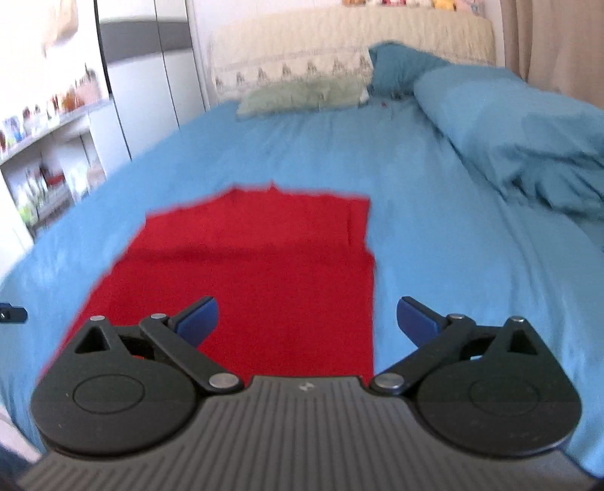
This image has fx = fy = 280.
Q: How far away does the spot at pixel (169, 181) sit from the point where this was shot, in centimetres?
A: 73.9 centimetres.
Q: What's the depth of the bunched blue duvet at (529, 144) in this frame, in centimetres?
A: 36.9 centimetres.
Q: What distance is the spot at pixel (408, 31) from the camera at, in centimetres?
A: 117.6 centimetres.
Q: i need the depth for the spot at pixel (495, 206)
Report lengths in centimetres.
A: 42.5 centimetres.
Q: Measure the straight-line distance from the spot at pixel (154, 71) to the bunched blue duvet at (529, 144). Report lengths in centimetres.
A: 170.1 centimetres.
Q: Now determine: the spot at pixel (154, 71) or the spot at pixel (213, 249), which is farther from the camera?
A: The spot at pixel (154, 71).
